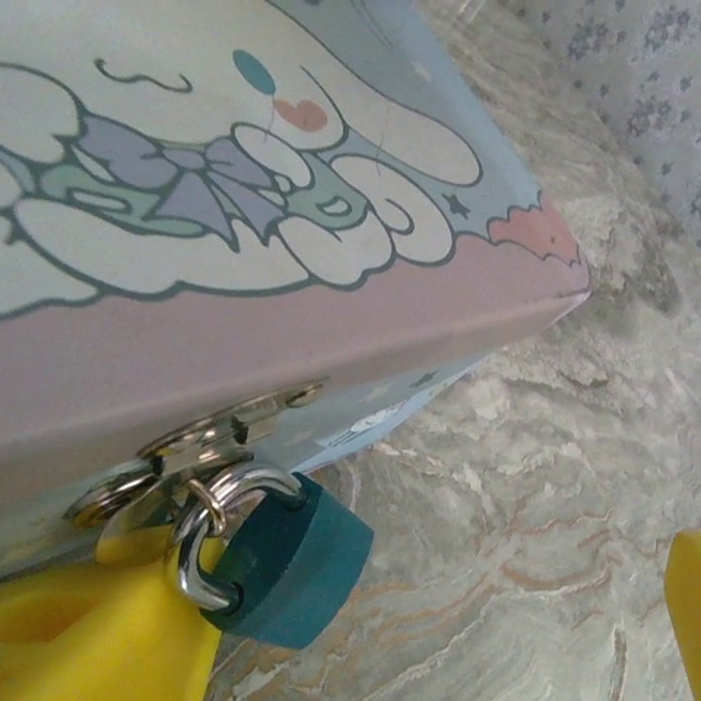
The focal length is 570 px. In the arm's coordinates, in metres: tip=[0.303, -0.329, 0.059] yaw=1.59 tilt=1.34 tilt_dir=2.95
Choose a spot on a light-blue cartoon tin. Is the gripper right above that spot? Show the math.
Light-blue cartoon tin: pixel (257, 190)
Spot straight below the gripper: (298, 636)
Offset right in the image ≈ -0.053 m
Offset up in the image ≈ 0.022 m
Image right, in the arm's axes = (cos(yaw), sin(yaw)) = (cos(1.59), sin(1.59)) = (-0.019, 1.000)
Image up, in the arm's axes = (-sin(yaw), cos(yaw)) = (-1.000, -0.019)
Move = offset right · image right + offset up · image up = -0.053 · (-0.019, 1.000) + 0.022 · (-1.000, -0.019) = (-0.021, -0.053) m
Goal = tip + move = (0.303, -0.329) + (-0.021, -0.053) = (0.282, -0.382) m
Distance to move = √((-0.021)² + (-0.053)²) = 0.057 m
Lined up (within 0.02 m)? 0.057 ≥ 0.02, so no
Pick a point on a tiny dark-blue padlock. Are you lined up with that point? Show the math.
Tiny dark-blue padlock: pixel (294, 562)
Spot straight below the gripper: (298, 636)
Offset right in the image ≈ -0.025 m
Offset up in the image ≈ -0.008 m (as if seen from straight overhead; perspective puts the point's pixel above the landing spot)
Image right, in the arm's axes = (cos(yaw), sin(yaw)) = (cos(1.59), sin(1.59)) = (-0.019, 1.000)
Image up, in the arm's axes = (-sin(yaw), cos(yaw)) = (-1.000, -0.019)
Move = offset right · image right + offset up · image up = -0.025 · (-0.019, 1.000) + (-0.008) · (-1.000, -0.019) = (0.008, -0.025) m
Goal = tip + move = (0.303, -0.329) + (0.008, -0.025) = (0.311, -0.354) m
Distance to move = √(0.008² + (-0.025)²) = 0.026 m
Lined up (within 0.02 m)? 0.026 ≥ 0.02, so no
